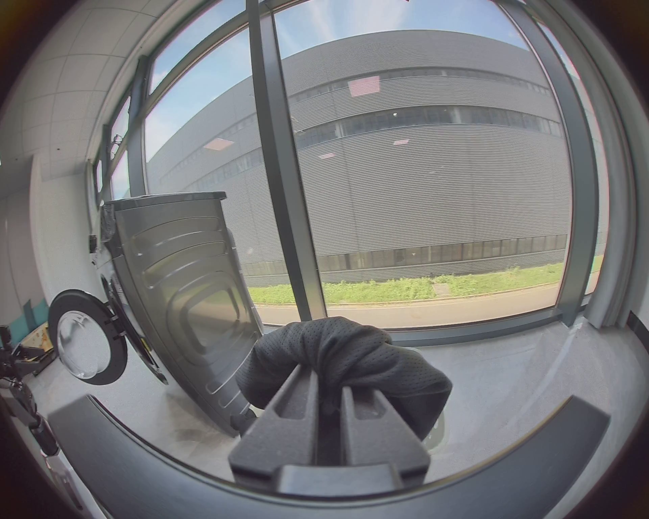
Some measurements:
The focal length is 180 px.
<question>Give me the depth of pixel x=460, y=206. In centimetres, please. Tell me briefly.</question>
<answer>The depth is 56.2 cm.</answer>
<question>Looking at this photo, what's the depth of pixel x=397, y=287 in centimetres? Tell me briefly.</question>
<answer>Approximately 76.2 cm.</answer>
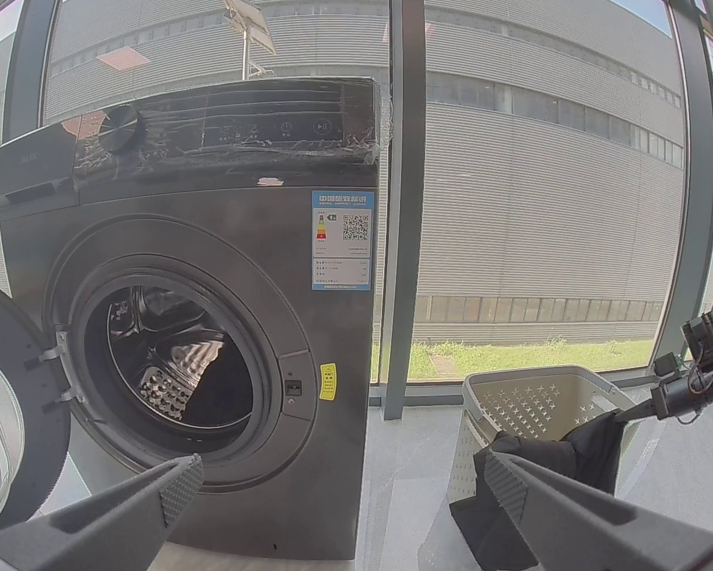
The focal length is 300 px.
<question>Give me the depth of pixel x=308, y=205. In centimetres, please. Tell me briefly.</question>
<answer>The depth is 32.0 cm.</answer>
<question>Looking at this photo, what's the depth of pixel x=122, y=112 in centimetres? Tell me briefly.</question>
<answer>Approximately 26.9 cm.</answer>
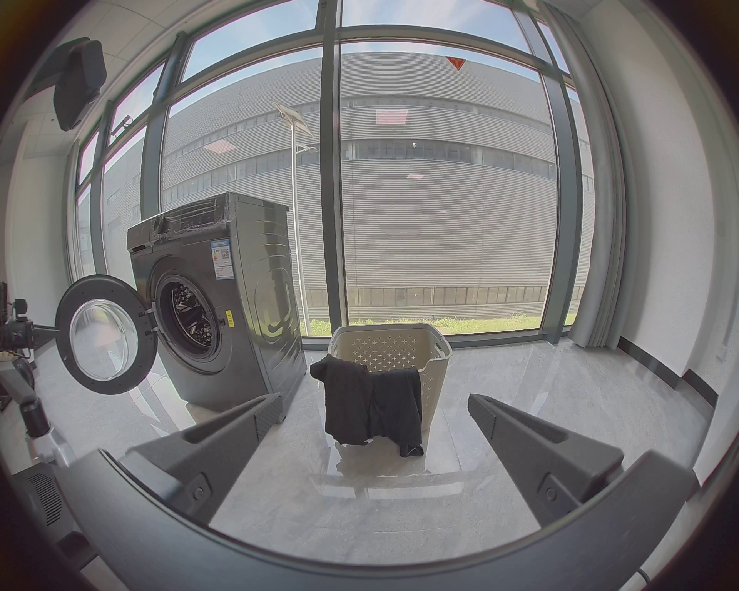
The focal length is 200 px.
<question>Give me the depth of pixel x=303, y=301. In centimetres, please. Tell me briefly.</question>
<answer>The depth is 116.8 cm.</answer>
<question>Looking at this photo, what's the depth of pixel x=353, y=403 in centimetres? Tell me briefly.</question>
<answer>Approximately 52.0 cm.</answer>
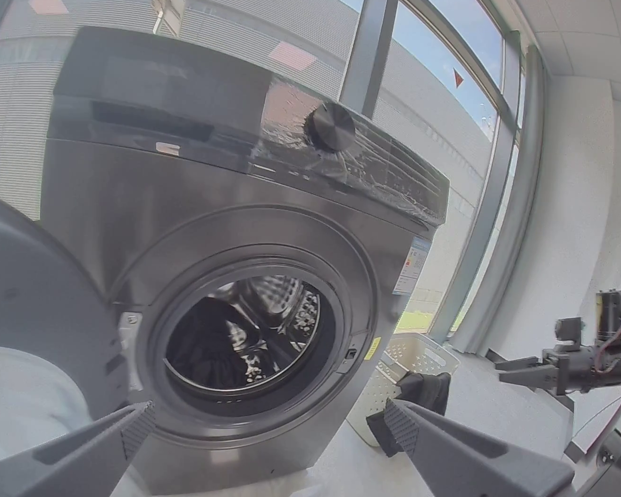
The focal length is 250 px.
<question>Give me the depth of pixel x=432, y=214. In centimetres, please. Tell me briefly.</question>
<answer>The depth is 42.9 cm.</answer>
<question>Looking at this photo, what's the depth of pixel x=266, y=446 in centimetres? Tell me briefly.</question>
<answer>Approximately 42.0 cm.</answer>
